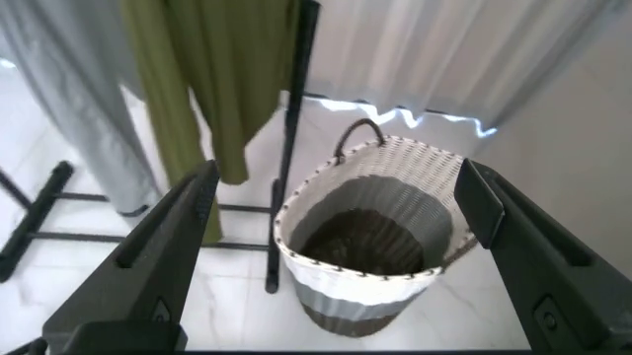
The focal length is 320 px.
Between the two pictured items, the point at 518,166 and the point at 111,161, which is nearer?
the point at 111,161

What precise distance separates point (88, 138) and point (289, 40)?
0.358 m

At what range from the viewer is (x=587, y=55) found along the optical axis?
1.024 meters

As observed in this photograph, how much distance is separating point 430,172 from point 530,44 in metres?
0.915

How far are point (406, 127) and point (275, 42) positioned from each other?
1.156m

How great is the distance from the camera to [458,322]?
3.134 ft

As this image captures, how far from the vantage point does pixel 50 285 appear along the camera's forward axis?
33.75 inches

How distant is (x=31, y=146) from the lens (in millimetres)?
1122

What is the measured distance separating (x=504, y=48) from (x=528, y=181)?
56.4cm

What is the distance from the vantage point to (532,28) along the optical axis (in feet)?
4.036

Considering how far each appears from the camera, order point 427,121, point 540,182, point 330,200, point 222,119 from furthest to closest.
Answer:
point 427,121 → point 540,182 → point 330,200 → point 222,119

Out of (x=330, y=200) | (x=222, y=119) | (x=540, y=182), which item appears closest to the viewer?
(x=222, y=119)

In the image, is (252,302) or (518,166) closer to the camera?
(252,302)

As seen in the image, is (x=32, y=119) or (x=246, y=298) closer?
(x=246, y=298)

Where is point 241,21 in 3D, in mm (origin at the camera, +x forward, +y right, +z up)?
(444, -99, 218)

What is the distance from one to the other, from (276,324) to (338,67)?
3.420 feet

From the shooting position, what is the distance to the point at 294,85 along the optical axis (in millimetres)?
612

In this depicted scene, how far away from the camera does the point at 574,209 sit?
1008 millimetres

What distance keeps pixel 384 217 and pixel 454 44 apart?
79.5 centimetres

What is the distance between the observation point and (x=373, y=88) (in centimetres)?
146.6

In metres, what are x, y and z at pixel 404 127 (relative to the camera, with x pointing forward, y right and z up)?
(1.539, 0.450, 0.236)

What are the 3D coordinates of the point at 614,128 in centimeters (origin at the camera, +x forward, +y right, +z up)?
(92.3, 90.1, 14.0)

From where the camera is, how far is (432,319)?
952mm
